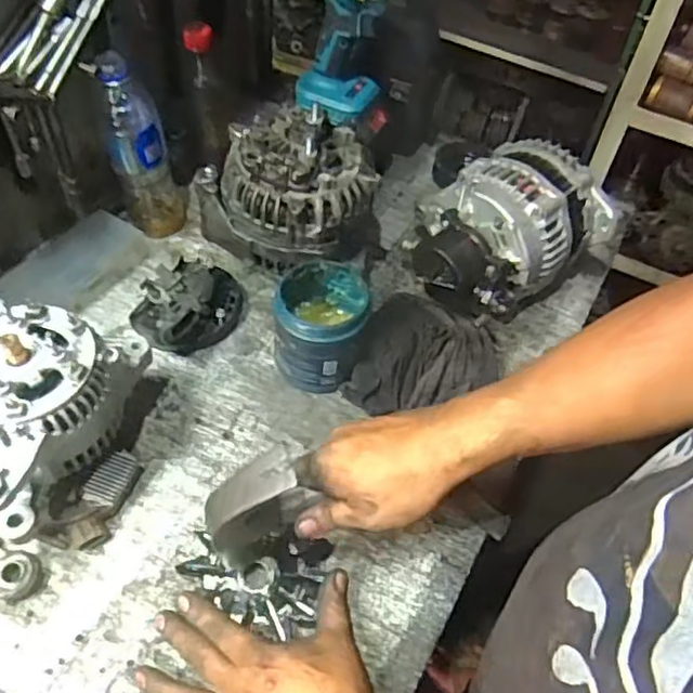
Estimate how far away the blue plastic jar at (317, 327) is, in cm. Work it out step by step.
Edges: (322, 260), (322, 393)
Physical size ≈ 13.2 cm
Size in pixels = 393 - 260 = 133 px
Focal length ≈ 670 px
Distance = focal length * physical size / size in pixels = 670 * 13.2 / 133 = 66.5 cm
